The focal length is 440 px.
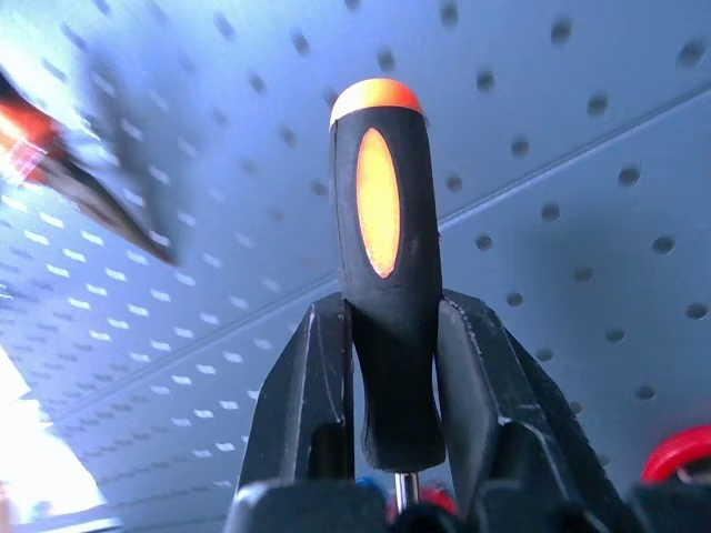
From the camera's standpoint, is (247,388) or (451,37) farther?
(247,388)

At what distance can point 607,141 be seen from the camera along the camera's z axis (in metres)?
0.129

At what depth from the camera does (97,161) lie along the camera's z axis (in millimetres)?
221

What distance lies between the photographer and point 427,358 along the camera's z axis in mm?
90

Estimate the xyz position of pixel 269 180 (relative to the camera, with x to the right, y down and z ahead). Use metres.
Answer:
(-0.036, -0.037, 0.182)

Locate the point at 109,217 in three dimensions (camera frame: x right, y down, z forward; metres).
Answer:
(-0.121, -0.026, 0.213)

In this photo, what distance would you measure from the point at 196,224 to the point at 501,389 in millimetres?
177

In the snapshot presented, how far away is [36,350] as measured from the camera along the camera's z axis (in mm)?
325

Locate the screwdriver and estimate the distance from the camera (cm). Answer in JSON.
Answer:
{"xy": [383, 268], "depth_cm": 8.8}

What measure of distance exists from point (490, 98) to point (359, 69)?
1.81 inches

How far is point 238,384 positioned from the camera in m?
0.236

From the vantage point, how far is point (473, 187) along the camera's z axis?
149 mm

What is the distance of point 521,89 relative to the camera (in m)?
0.133

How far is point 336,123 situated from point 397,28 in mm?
68

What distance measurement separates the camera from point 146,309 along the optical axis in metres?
0.249

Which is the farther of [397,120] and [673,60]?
[673,60]

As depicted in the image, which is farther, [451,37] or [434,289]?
[451,37]

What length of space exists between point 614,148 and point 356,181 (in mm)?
88
